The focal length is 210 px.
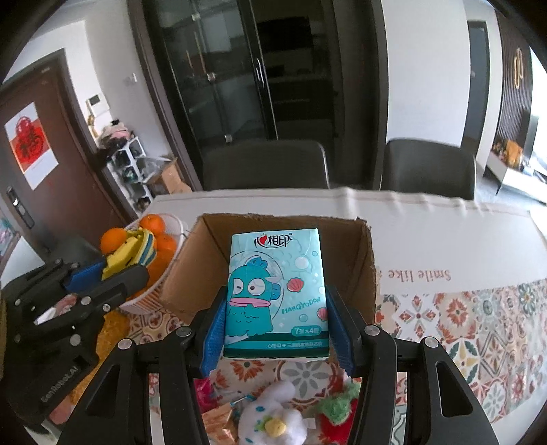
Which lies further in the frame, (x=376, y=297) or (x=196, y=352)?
(x=376, y=297)

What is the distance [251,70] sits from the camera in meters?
1.020

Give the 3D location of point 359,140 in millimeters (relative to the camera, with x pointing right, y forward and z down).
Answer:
(606, 1354, -701)

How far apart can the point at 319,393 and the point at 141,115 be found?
6.277ft

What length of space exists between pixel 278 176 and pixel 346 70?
1.103 m

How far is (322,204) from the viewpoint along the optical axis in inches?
19.80

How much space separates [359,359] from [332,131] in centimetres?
159.4

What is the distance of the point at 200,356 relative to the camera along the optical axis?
6.5cm

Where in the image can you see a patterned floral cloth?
(479, 325)

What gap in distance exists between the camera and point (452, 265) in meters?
0.320

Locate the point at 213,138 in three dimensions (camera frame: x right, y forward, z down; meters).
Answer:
(-0.487, 1.455, -0.749)

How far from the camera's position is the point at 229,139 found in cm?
144.2

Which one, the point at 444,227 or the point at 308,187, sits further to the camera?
the point at 308,187

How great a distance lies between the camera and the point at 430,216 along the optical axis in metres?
0.417

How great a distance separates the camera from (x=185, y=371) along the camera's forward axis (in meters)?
0.055

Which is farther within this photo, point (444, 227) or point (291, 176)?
point (291, 176)

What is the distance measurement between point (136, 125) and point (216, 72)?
81.9cm

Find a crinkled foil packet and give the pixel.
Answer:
(218, 421)

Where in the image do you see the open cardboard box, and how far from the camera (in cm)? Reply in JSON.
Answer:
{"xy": [368, 259], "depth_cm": 21.7}

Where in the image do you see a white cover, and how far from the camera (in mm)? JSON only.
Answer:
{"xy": [427, 223], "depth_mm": 406}

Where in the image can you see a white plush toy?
(269, 419)

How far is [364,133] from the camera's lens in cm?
129.6
